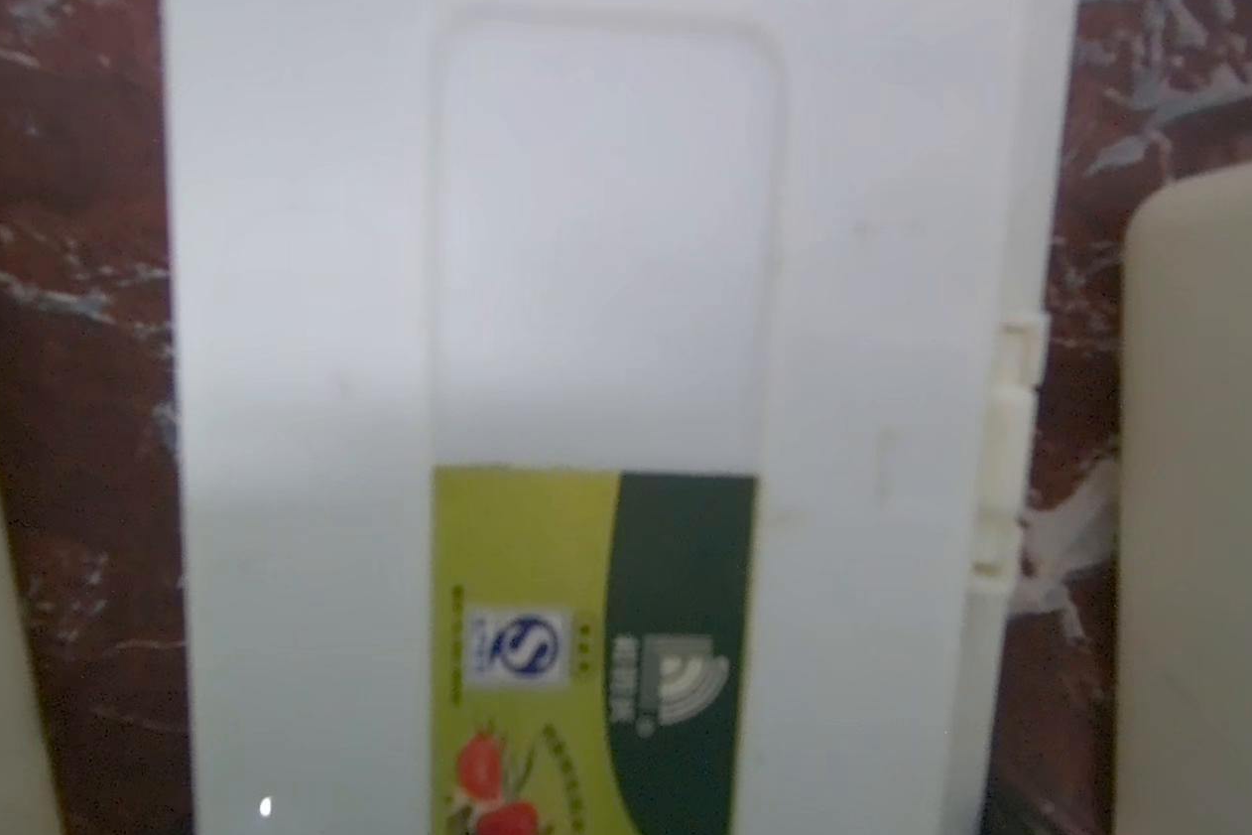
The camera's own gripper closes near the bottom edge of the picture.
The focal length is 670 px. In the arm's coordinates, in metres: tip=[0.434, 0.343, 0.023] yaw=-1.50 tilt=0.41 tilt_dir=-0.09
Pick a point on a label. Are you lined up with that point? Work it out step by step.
Label: at (589, 570)
Going straight down, the gripper lands at: (614, 797)
Error right in the image: about -0.004 m
Error up in the image: about 0.040 m
Image right, in the arm's axes = (cos(yaw), sin(yaw)) = (cos(-1.50), sin(-1.50)) = (0.071, -0.997)
Image up, in the arm's axes = (-sin(yaw), cos(yaw)) = (0.997, 0.071)
Move = error right * image right + error up * image up = -0.004 * (0.071, -0.997) + 0.040 * (0.997, 0.071) = (0.040, 0.007) m
Goal = tip + move = (0.434, 0.343) + (0.040, 0.007) = (0.474, 0.350) m
Length of the move = sqrt(0.040^2 + 0.007^2) = 0.041 m
Lined up (within 0.02 m)? 0.041 >= 0.02, so no
